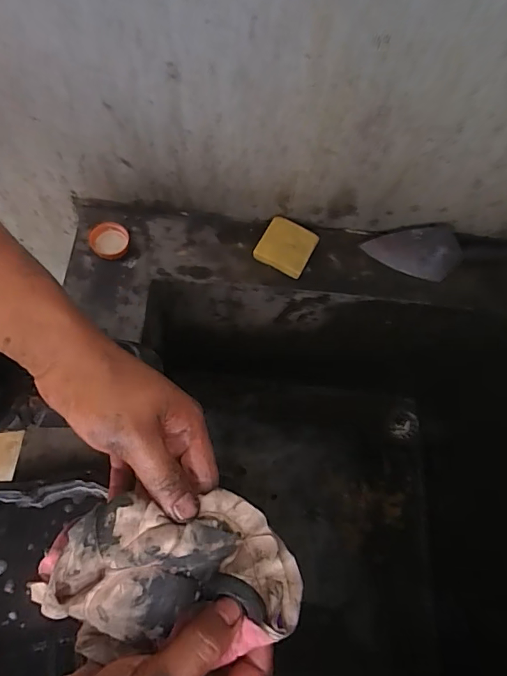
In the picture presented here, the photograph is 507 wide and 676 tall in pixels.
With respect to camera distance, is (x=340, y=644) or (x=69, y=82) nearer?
(x=69, y=82)

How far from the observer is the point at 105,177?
63.2cm

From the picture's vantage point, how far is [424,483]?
1021mm

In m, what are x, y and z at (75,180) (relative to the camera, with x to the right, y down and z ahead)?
(-0.253, -0.223, 0.643)

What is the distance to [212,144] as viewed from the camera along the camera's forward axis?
0.557 m

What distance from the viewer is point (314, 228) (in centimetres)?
68.7

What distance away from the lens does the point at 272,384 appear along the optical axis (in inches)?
42.71

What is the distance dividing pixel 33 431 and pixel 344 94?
1.750 feet

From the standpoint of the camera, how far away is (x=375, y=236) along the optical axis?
687mm

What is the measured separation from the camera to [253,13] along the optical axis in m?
0.410

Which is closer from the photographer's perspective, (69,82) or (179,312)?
(69,82)

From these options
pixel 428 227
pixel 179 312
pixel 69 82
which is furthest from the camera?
pixel 179 312

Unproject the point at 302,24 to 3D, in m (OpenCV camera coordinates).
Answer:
(0.046, -0.288, 0.417)

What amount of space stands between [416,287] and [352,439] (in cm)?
53.6

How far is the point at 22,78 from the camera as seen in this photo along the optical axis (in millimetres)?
493

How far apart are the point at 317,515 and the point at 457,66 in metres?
0.914

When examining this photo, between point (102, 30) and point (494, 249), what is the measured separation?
23.11 inches

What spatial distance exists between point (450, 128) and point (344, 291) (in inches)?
9.75

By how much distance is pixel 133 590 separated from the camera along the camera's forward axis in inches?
10.36

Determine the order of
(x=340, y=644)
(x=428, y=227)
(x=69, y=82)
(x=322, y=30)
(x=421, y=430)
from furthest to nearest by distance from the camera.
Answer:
1. (x=421, y=430)
2. (x=340, y=644)
3. (x=428, y=227)
4. (x=69, y=82)
5. (x=322, y=30)

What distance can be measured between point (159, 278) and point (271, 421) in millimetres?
588

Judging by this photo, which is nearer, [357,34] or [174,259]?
[357,34]

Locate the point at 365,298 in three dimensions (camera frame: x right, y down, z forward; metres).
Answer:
(0.167, -0.059, 0.674)
